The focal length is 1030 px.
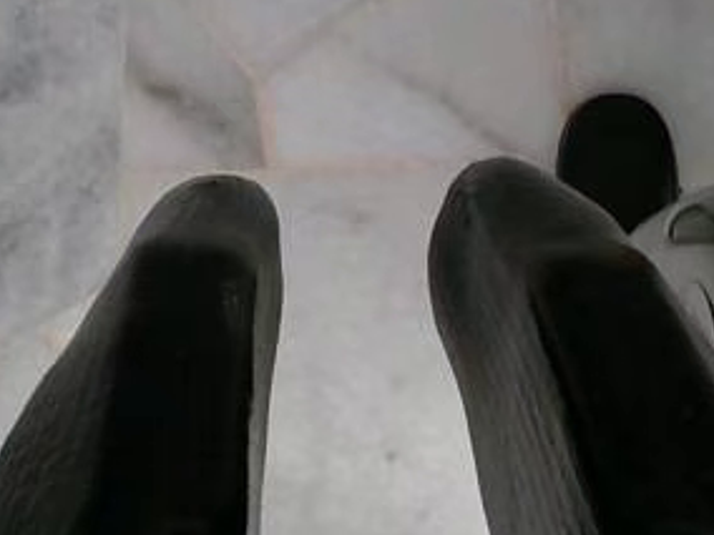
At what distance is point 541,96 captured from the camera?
649mm

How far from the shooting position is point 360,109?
0.668 m

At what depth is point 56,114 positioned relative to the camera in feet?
2.315

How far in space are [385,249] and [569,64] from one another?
16.6cm

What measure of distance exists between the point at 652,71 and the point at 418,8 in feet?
0.490

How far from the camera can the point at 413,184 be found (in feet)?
2.200

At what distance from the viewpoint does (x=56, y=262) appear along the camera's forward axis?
723mm

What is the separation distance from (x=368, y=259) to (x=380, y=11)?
16.3 centimetres

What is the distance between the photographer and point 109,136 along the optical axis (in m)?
0.701

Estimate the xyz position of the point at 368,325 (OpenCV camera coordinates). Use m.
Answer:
(0.006, 0.037, 0.691)

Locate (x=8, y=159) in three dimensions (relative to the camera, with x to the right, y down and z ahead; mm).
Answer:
(-249, -77, 718)

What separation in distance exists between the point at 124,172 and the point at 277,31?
146mm

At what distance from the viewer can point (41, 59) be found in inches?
27.60

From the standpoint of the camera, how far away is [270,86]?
0.675 meters

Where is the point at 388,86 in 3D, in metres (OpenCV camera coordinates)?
(0.020, -0.118, 0.663)

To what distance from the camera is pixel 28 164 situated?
2.346 ft

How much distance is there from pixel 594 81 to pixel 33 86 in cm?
38.1
